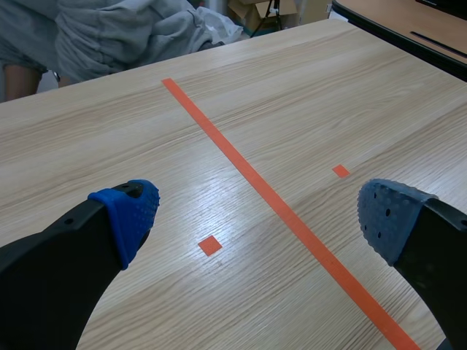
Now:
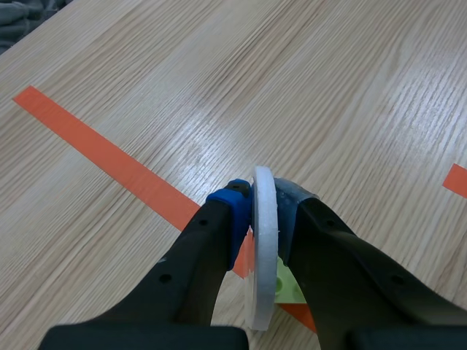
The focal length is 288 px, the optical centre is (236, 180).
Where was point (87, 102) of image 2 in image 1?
[195, 93]
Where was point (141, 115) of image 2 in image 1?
[218, 106]
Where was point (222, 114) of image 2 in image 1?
[254, 117]
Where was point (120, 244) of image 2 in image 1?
[192, 145]
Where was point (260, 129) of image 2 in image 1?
[267, 127]
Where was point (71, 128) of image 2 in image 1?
[184, 100]
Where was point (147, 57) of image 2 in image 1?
[228, 85]
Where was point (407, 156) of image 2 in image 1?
[324, 156]
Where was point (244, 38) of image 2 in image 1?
[276, 93]
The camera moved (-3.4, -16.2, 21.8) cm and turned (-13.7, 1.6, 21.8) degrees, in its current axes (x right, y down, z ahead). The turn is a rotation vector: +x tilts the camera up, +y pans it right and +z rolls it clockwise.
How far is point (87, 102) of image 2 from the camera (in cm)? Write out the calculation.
In image 1: (195, 93)
Lens distortion: small
Without the rotation = (195, 93) rotated by (13.7, -1.6, -21.8) degrees = (136, 38)
Parallax in y = 38 − 102 = -64 px
Pixels from centre = 38 − 180 = -142 px
Depth = (focal length × move down − pixels from centre × move ahead) ÷ parallax = (288 × (-16.2) − (-142) × 21.8) ÷ (-64) = (-4665.6 − (-3095.6)) ÷ (-64) = -1570 ÷ (-64) = 24.5 cm
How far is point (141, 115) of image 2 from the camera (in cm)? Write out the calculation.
In image 1: (218, 106)
Lens distortion: small
Without the rotation = (218, 106) rotated by (13.7, -1.6, -21.8) degrees = (165, 43)
Parallax in y = 43 − 115 = -72 px
Pixels from centre = 43 − 180 = -137 px
Depth = (focal length × move down − pixels from centre × move ahead) ÷ parallax = (288 × (-16.2) − (-137) × 21.8) ÷ (-72) = (-4665.6 − (-2986.6)) ÷ (-72) = -1679 ÷ (-72) = 23.3 cm
